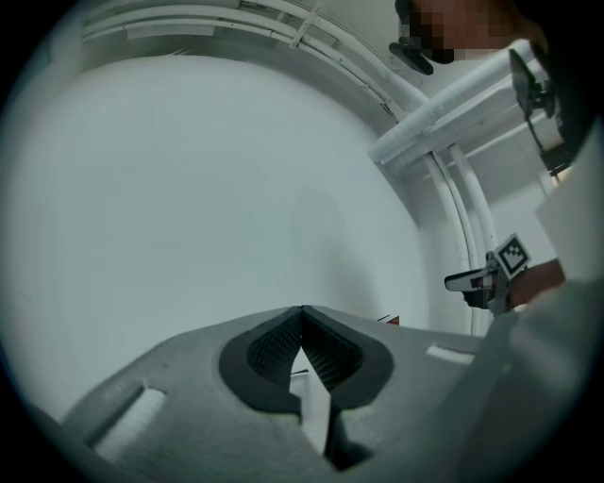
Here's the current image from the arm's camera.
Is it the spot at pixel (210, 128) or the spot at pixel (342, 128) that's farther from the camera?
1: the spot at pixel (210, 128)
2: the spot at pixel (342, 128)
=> 2
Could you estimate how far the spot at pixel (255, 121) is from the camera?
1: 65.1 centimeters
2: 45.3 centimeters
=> 2
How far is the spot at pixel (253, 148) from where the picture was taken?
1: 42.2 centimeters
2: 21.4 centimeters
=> 1
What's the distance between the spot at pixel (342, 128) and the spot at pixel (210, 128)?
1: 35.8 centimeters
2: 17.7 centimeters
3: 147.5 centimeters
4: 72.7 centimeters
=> 4
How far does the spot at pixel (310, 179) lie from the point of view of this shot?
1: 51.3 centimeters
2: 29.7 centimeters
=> 1
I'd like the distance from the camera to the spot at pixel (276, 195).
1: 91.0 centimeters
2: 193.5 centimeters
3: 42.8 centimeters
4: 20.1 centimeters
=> 3
